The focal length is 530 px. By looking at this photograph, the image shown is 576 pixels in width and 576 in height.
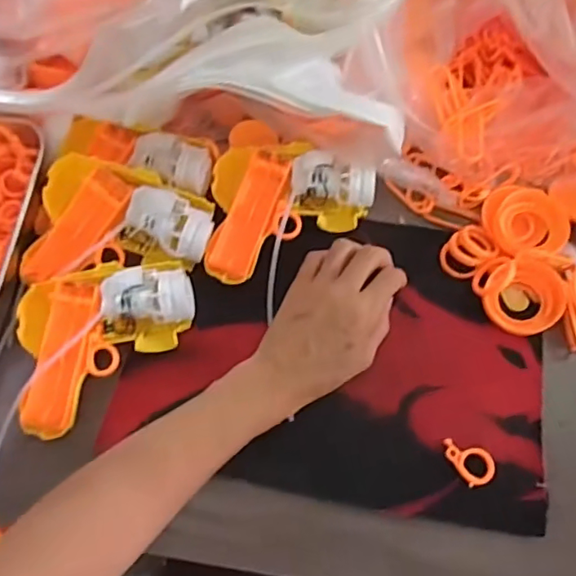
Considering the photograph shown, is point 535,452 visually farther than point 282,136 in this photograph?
No

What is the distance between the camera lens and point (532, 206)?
0.456m

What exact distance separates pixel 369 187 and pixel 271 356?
16.3cm

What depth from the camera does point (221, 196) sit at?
1.478 feet

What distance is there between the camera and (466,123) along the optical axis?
0.441m

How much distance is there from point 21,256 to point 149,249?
0.341ft

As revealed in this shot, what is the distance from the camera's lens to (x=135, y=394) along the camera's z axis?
1.326 feet

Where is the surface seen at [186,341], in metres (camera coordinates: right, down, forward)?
(-0.081, 0.042, 0.416)

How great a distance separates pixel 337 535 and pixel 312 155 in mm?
292

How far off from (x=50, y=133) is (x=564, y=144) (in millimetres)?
435

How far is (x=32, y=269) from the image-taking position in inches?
16.88

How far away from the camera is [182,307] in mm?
393

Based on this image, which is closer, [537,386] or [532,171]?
[537,386]

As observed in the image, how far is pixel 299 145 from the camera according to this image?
457mm

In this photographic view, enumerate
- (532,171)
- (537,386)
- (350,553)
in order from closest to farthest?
(350,553), (537,386), (532,171)

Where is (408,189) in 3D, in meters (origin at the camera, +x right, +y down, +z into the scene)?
(0.106, -0.086, 0.473)

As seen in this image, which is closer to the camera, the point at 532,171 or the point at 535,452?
the point at 535,452

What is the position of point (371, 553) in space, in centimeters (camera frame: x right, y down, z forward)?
(5.6, 17.9, 35.4)

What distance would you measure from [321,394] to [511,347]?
0.513ft

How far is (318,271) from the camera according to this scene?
399mm

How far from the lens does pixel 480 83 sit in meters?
0.471

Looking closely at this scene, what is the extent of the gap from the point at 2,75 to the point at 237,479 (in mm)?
391

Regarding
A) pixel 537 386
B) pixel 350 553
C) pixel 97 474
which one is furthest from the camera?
pixel 537 386
